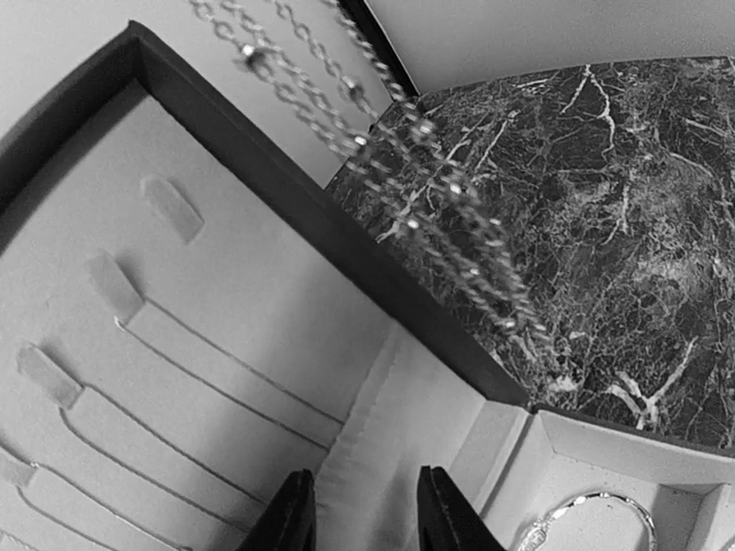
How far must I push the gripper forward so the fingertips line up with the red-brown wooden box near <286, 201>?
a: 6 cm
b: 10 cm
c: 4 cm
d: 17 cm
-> c: 4 cm
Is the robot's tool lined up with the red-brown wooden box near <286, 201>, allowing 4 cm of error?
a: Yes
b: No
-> b: No
